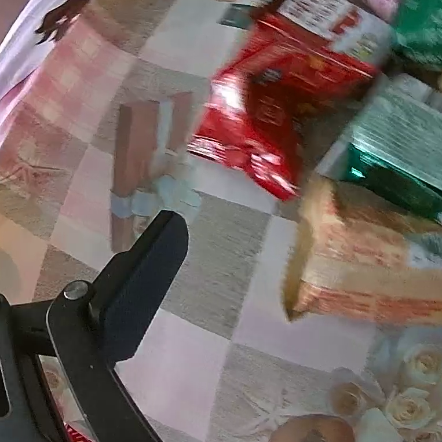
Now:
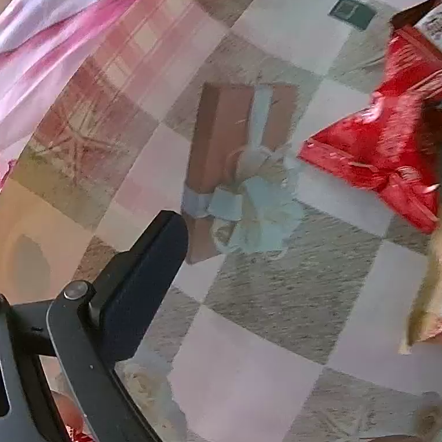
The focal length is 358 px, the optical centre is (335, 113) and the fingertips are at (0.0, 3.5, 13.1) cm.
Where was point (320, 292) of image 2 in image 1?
[219, 270]
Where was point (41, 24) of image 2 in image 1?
[7, 86]
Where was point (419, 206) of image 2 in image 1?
[275, 177]
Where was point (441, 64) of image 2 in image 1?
[291, 39]
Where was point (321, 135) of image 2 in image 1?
[199, 129]
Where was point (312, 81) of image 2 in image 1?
[204, 84]
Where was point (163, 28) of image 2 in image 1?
[82, 67]
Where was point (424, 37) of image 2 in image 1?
[283, 20]
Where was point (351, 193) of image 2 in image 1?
[240, 177]
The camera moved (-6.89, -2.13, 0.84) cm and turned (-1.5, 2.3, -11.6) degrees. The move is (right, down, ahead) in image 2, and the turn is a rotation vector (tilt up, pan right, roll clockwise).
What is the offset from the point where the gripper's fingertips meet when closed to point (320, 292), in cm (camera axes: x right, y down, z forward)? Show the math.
In image 1: (219, 270)
Lens distortion: too large to triangulate
Depth ~ 14.5 cm
Right of the camera ~ -0.7 cm
Down from the camera ~ 8.0 cm
Offset = (right, down, depth) - fingertips = (-0.7, 8.0, 14.5) - (0.0, 3.5, 13.1) = (-0.7, 4.5, 1.4) cm
Would closing now pinch that exact spot? no
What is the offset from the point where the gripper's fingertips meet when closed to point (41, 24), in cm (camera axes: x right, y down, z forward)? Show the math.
In image 1: (7, 86)
Lens distortion: too large to triangulate
Depth ~ 19.5 cm
Right of the camera ~ -22.3 cm
Down from the camera ~ -6.8 cm
Offset = (right, down, depth) - fingertips = (-22.3, -6.8, 19.5) - (0.0, 3.5, 13.1) = (-22.3, -10.3, 6.4) cm
Would closing now pinch that exact spot? no
